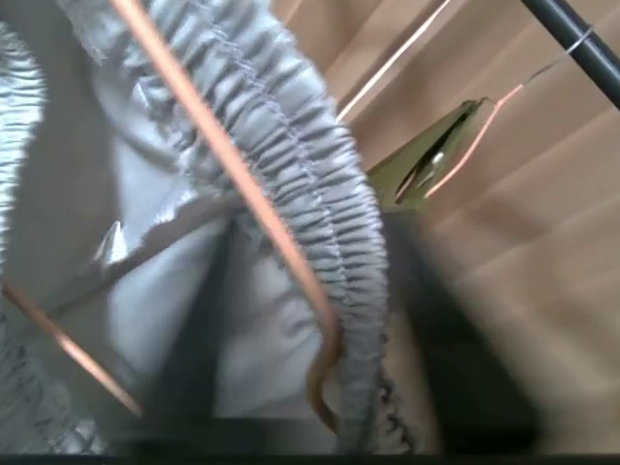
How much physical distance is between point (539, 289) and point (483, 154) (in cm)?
23.3

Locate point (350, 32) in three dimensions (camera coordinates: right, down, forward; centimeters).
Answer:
(6.5, -32.6, 69.3)

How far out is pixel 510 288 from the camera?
2.338ft

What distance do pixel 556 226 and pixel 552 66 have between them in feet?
0.727

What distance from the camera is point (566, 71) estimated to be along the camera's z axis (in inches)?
21.62

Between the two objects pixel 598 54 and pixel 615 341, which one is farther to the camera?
pixel 615 341

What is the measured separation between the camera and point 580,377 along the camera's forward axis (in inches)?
27.92

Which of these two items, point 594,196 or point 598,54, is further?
point 594,196

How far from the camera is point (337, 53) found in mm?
724

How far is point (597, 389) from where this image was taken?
27.65 inches

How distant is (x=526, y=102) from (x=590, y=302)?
310 mm

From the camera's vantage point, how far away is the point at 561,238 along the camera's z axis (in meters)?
0.635

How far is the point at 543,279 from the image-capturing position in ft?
2.215

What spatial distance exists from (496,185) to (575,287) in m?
0.190

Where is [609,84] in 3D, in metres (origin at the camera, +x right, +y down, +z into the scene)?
(0.226, -0.112, 0.335)

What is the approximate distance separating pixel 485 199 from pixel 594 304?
0.216 meters

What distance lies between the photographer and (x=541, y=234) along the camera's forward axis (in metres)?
0.648

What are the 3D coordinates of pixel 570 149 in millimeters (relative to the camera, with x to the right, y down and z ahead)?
(343, -111, 582)

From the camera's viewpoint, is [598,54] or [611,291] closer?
[598,54]

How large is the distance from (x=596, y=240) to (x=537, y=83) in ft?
0.761

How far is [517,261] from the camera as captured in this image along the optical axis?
2.252 ft
